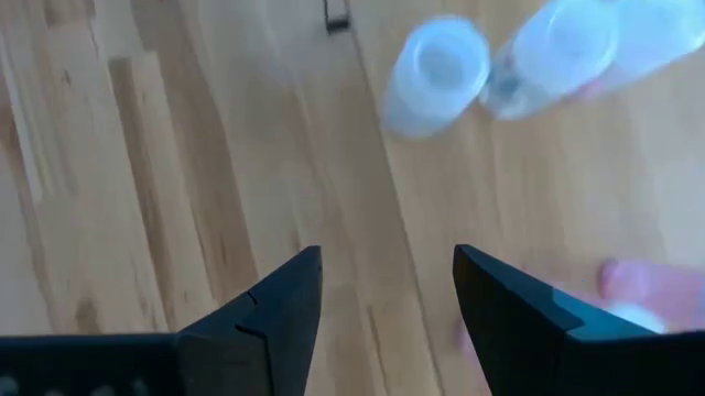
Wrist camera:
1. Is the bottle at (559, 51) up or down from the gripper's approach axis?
up
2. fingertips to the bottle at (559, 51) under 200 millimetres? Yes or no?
yes
